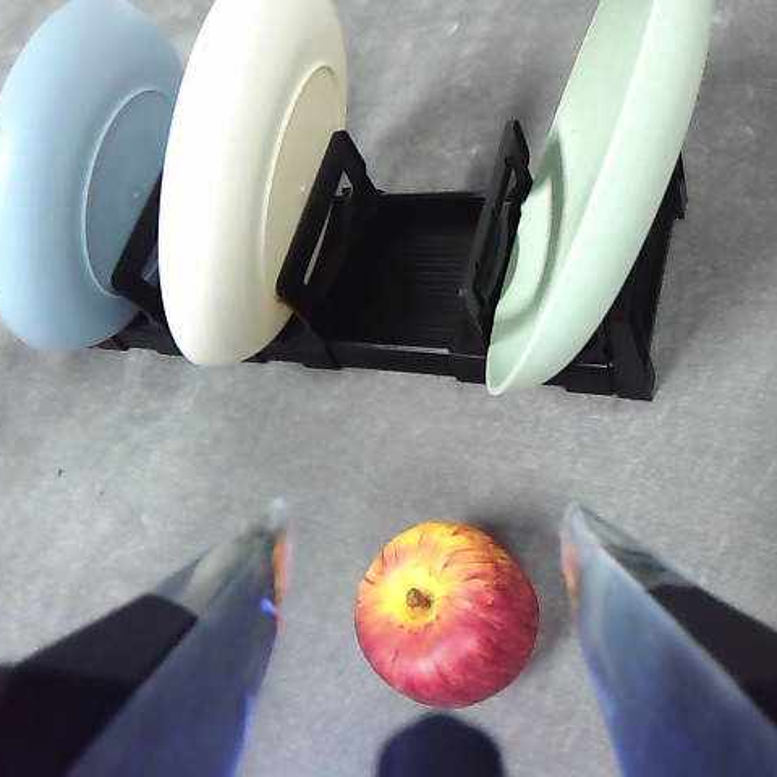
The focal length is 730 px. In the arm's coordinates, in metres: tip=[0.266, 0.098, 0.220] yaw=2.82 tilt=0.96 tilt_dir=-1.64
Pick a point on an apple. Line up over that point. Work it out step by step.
Apple: pixel (445, 614)
Where the gripper would land: (592, 701)
Error right in the picture ≈ -0.043 m
Error up in the picture ≈ 0.022 m
Picture right, in the arm's axes = (cos(yaw), sin(yaw)) = (cos(2.82), sin(2.82)) = (-0.949, 0.316)
Picture up, in the arm's axes = (-sin(yaw), cos(yaw)) = (-0.316, -0.949)
Move = error right · picture right + error up · picture up = -0.043 · (-0.949, 0.316) + 0.022 · (-0.316, -0.949) = (0.034, -0.034) m
Goal = tip + move = (0.266, 0.098) + (0.034, -0.034) = (0.300, 0.064) m
Distance to move = √(0.034² + (-0.034)²) = 0.048 m
Lined up already (within 0.02 m)? 0.048 ≥ 0.02, so no
